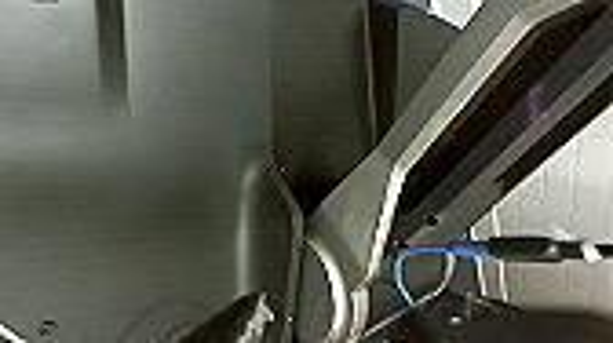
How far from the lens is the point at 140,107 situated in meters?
0.232

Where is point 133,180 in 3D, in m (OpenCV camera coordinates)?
(-0.121, 0.000, 0.235)

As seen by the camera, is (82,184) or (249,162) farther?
(249,162)

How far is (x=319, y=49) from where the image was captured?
1.228 ft

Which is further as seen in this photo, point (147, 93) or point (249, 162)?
point (249, 162)

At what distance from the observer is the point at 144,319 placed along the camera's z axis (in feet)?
0.823

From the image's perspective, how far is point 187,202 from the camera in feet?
0.859

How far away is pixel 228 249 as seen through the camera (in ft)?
0.940

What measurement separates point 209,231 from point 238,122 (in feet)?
0.317

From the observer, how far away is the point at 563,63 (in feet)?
0.596

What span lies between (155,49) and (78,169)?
98 millimetres

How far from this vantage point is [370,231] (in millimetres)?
260

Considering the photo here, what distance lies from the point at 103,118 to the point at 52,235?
0.269 ft

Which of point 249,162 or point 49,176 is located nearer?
point 49,176

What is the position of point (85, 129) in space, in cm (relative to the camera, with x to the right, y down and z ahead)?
(-14.2, -3.4, 21.3)

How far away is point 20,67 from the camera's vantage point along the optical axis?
0.621 feet

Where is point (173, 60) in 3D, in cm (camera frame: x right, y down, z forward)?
(-9.6, -9.0, 24.2)

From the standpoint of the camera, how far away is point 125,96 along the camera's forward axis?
0.226 meters

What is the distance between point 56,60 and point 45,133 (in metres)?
0.045

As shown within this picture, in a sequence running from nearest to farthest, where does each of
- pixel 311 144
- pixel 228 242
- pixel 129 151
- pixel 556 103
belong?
pixel 556 103, pixel 129 151, pixel 228 242, pixel 311 144

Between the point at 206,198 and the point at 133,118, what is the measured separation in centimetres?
8.2

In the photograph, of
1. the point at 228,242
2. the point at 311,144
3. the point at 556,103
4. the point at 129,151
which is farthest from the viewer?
the point at 311,144

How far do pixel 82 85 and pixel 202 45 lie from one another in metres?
0.090
